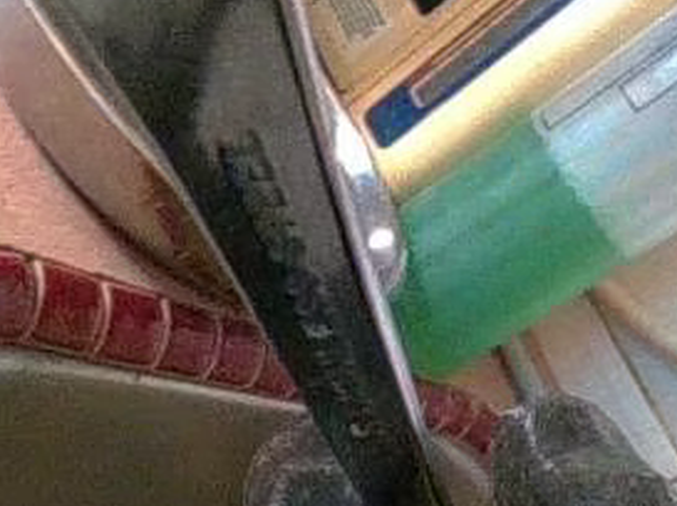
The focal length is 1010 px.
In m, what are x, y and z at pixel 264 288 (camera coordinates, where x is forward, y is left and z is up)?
(0.065, 0.005, -0.002)

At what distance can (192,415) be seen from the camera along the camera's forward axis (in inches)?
10.41

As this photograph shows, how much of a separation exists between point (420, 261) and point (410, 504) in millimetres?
262

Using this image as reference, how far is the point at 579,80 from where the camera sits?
12.84 inches

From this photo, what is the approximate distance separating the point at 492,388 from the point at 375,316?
13.81 inches

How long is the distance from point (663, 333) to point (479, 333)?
0.164 meters

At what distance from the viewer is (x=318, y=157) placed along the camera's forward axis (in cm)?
6.3

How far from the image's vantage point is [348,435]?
0.070 meters

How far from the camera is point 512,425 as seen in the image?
89 mm

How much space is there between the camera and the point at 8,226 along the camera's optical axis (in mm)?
212

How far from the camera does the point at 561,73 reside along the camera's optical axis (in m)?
0.332

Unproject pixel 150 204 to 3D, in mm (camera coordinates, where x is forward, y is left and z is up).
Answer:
(241, 45, 11)

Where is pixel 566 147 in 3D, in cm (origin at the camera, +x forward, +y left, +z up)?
(31.4, -7.1, 3.2)

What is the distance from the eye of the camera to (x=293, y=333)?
6.6 cm

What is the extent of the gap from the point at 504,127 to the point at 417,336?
0.247ft

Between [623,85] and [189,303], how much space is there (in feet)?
0.496

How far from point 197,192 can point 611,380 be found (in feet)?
1.443

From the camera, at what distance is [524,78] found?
1.110 feet
